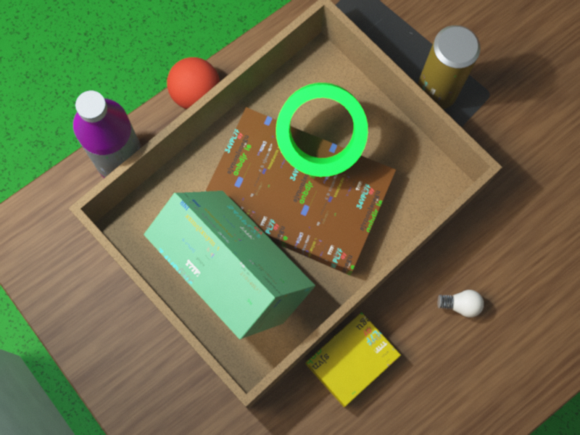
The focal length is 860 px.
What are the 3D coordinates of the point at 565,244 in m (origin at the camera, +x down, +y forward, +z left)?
(0.033, 1.052, -0.338)

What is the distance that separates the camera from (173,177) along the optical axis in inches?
41.79

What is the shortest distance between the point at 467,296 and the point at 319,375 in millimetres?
197

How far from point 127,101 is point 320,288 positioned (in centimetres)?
95.3

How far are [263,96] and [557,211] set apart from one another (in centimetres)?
39.4

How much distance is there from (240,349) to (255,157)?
22.9 cm

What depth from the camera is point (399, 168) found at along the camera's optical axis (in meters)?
1.07

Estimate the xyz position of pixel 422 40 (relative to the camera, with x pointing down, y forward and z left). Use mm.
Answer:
(-230, 1118, -172)

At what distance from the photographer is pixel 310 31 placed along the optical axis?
42.71 inches

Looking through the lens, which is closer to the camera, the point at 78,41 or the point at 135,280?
the point at 135,280

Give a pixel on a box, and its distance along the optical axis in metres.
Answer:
(352, 359), 0.985 metres

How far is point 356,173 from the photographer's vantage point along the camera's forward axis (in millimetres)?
1035

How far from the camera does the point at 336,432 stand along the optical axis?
990 millimetres

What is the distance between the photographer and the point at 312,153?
1.04 m

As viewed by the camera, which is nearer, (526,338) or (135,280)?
(135,280)

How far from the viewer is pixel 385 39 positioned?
111.8cm

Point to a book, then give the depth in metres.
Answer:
[299, 197], 1.026 metres

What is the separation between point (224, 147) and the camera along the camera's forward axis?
3.520 ft
